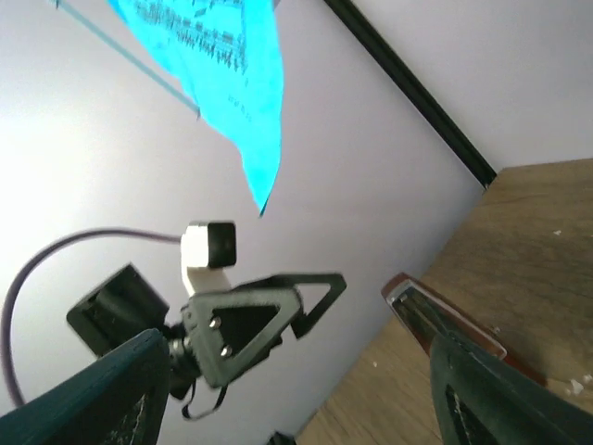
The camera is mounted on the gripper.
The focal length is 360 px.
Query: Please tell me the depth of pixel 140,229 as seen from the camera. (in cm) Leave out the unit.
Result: 64.4
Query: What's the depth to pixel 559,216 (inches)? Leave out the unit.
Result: 22.5
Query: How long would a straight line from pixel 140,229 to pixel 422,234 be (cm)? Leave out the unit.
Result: 58.6
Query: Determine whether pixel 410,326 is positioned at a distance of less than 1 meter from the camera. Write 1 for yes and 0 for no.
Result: 1
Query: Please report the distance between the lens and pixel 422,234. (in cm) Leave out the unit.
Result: 80.7
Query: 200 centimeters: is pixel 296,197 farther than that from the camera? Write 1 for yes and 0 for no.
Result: 0
